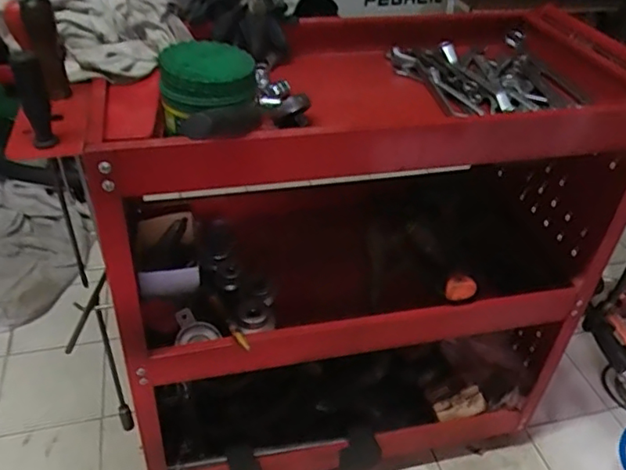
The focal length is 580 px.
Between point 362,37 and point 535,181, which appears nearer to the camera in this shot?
point 362,37

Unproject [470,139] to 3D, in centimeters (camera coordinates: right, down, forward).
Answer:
(17.8, -10.7, 65.0)

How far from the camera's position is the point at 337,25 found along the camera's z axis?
87.4 centimetres

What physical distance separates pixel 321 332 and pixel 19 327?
89.0 cm

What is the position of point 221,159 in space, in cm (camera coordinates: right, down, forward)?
(-8.9, -7.4, 56.1)

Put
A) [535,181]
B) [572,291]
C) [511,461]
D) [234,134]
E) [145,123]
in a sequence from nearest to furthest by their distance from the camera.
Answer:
1. [234,134]
2. [145,123]
3. [572,291]
4. [535,181]
5. [511,461]

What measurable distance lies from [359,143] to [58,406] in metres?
0.92

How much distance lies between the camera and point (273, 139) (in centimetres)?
56.7

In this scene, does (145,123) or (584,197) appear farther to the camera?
(584,197)

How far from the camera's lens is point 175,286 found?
86.3 cm

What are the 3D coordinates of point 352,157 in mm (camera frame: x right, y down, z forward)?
(43, -83, 622)

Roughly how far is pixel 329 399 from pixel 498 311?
351 mm

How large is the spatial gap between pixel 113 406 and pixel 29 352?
0.28 m

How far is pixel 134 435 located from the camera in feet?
3.58

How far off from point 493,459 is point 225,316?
0.66m

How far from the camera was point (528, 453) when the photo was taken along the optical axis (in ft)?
3.75

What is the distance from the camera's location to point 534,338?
105.7 centimetres

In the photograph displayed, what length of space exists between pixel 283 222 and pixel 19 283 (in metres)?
0.76

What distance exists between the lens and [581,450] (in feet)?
3.73

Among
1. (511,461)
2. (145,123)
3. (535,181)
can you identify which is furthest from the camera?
(511,461)

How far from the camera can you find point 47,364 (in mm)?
1268

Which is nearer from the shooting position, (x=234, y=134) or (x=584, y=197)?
(x=234, y=134)

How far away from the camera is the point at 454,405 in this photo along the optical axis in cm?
102.9
